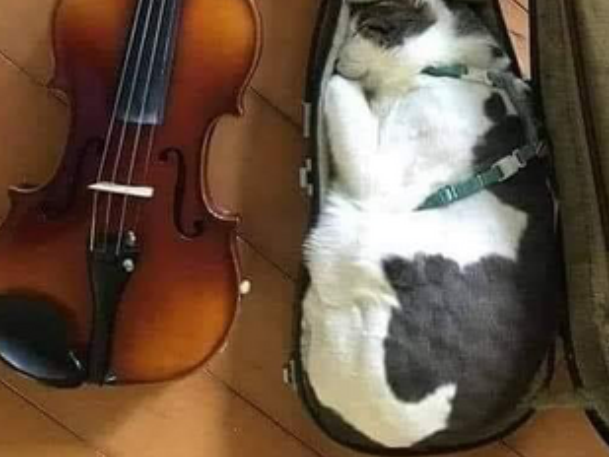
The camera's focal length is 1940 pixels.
The longest visible dimension of the violin bridge at (123, 190) is 0.05 meters.
The depth of the violin bridge at (123, 190) is 1.48 meters.
